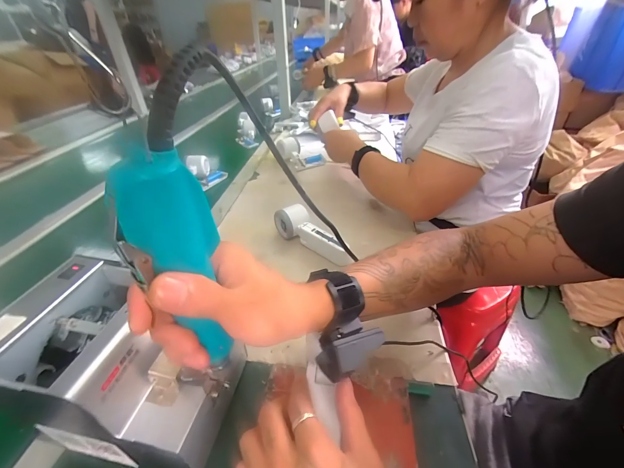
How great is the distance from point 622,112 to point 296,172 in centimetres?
189.2

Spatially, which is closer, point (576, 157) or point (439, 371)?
point (439, 371)

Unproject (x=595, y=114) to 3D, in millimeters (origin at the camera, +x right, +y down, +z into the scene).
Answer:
(1586, -667, 1579)

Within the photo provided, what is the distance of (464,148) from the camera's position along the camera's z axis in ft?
1.479

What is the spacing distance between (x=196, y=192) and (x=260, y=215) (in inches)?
18.04

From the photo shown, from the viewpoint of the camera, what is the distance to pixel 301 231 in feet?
1.720

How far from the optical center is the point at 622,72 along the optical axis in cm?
144.2

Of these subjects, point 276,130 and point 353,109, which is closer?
point 353,109

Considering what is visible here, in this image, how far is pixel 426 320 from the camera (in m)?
0.403

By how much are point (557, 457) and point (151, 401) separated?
457 millimetres

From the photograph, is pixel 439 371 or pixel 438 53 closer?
pixel 439 371

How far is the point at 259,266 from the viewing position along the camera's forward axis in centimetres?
21.8

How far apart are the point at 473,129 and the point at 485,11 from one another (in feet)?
0.713

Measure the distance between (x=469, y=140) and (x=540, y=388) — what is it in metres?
1.051

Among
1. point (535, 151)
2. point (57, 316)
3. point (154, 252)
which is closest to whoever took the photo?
point (154, 252)

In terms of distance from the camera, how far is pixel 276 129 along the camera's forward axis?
3.455 ft

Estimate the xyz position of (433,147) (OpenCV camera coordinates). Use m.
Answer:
(0.203, -0.144, 0.474)

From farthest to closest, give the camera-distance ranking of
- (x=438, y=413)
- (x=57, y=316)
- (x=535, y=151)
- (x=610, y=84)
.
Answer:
1. (x=610, y=84)
2. (x=535, y=151)
3. (x=438, y=413)
4. (x=57, y=316)

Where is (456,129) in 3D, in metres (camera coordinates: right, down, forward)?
(0.235, -0.170, 0.460)

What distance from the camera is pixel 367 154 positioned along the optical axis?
556 millimetres

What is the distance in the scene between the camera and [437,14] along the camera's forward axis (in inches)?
19.11

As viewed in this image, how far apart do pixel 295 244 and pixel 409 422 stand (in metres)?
0.336

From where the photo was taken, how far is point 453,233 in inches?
13.39
